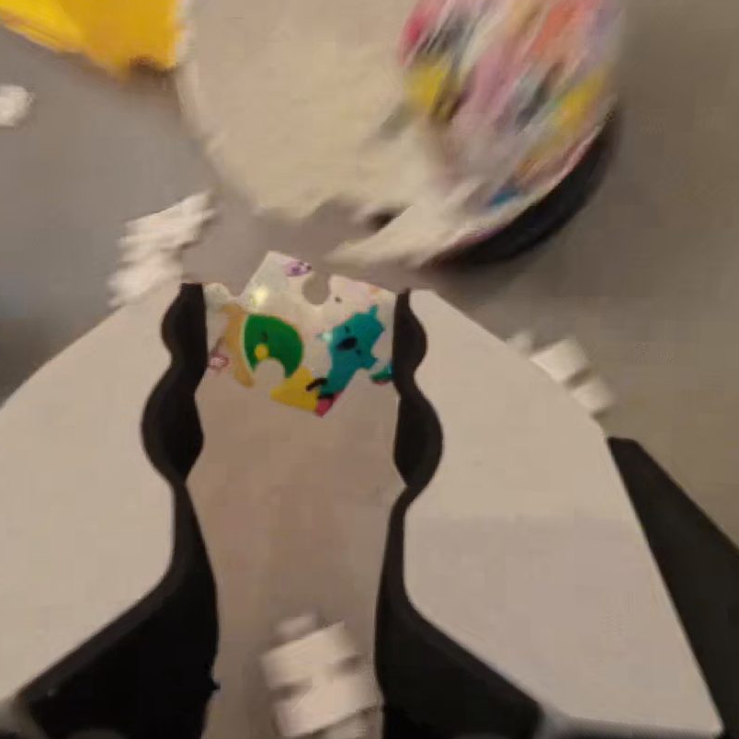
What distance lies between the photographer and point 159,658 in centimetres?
6.8

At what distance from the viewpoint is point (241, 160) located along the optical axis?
0.204 metres

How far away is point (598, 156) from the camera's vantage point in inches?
9.45

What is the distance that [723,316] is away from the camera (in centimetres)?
21.4

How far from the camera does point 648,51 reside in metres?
0.250

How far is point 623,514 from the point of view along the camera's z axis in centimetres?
8.5

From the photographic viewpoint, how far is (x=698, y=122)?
23.4 cm
